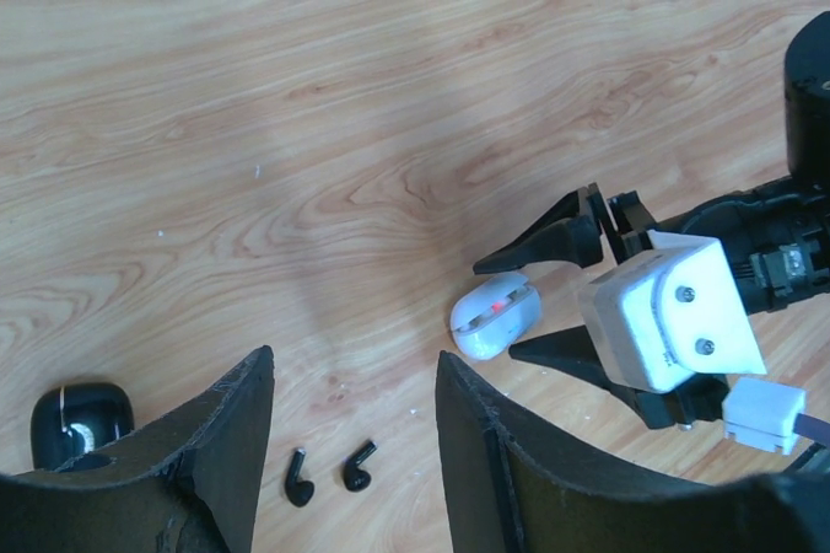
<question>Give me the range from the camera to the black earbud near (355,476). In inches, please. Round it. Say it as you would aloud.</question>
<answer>twelve inches</answer>
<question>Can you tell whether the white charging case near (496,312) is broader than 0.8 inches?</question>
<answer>yep</answer>
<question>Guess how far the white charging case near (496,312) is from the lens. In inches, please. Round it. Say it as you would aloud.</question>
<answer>thirteen inches</answer>
